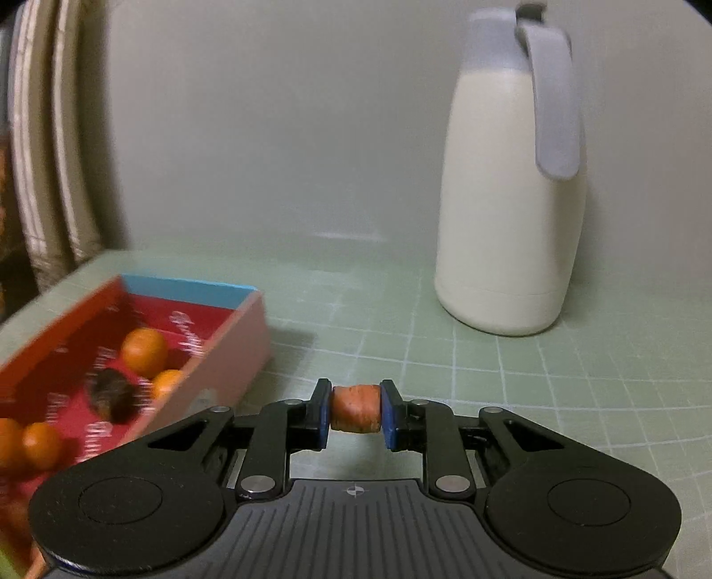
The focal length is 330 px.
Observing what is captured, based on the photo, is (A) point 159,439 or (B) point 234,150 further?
(B) point 234,150

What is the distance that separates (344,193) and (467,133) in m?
0.216

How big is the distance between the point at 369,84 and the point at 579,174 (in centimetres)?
25.7

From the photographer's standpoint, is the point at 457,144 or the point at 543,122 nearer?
the point at 543,122

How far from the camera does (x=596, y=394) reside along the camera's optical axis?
0.196 metres

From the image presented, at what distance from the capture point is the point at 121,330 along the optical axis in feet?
0.859

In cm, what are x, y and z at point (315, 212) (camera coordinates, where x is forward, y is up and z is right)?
(42.8, 12.5, -5.1)

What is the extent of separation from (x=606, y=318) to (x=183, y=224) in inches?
24.17

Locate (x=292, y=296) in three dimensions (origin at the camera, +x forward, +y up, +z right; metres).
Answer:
(0.339, 0.010, -0.063)

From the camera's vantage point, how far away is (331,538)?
4.4 centimetres

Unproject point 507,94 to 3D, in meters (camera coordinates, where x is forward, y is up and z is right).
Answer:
(0.174, 0.143, 0.103)

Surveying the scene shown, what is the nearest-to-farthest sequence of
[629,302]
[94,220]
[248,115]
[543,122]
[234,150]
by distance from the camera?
[543,122] < [629,302] < [248,115] < [234,150] < [94,220]

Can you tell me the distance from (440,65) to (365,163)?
0.154 m

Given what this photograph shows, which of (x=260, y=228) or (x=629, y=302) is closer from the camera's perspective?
(x=629, y=302)

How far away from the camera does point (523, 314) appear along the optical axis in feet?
0.809

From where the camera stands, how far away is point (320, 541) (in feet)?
0.140

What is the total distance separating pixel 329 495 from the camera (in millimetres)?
55

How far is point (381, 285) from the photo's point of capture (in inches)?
13.86

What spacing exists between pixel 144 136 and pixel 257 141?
0.241m

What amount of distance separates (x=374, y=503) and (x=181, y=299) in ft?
0.831

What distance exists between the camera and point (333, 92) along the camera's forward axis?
0.343m

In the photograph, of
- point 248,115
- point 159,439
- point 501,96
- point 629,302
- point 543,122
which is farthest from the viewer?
point 248,115

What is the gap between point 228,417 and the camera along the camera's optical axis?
0.275 ft
